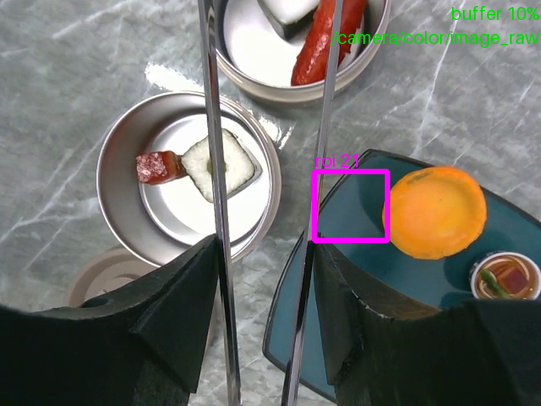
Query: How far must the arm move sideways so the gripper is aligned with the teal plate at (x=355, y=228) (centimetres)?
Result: 6.0 centimetres to the right
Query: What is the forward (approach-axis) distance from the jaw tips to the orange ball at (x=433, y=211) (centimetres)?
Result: 4.9 centimetres
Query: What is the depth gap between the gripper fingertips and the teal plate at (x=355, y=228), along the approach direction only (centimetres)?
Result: 5.5 centimetres
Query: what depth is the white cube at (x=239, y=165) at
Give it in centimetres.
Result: 22.1 centimetres
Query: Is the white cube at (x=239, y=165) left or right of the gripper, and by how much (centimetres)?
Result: 2.0 centimetres to the left
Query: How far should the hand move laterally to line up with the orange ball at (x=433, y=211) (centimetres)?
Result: 10.5 centimetres to the right
